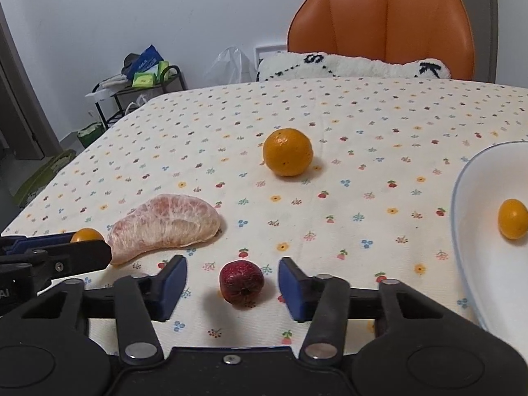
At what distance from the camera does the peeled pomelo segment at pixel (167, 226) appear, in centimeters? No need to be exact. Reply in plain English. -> The camera sees the peeled pomelo segment at pixel (167, 226) at a depth of 21 cm.
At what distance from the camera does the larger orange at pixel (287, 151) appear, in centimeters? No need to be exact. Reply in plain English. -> The camera sees the larger orange at pixel (287, 151) at a depth of 23 cm.
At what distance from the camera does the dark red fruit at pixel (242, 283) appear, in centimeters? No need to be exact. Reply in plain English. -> The camera sees the dark red fruit at pixel (242, 283) at a depth of 16 cm.
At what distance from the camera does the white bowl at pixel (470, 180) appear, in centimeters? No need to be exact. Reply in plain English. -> The camera sees the white bowl at pixel (470, 180) at a depth of 14 cm.
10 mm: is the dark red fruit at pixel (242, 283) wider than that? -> yes
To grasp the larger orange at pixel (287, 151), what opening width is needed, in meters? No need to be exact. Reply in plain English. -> The physical width of the larger orange at pixel (287, 151) comes out to 0.04 m.
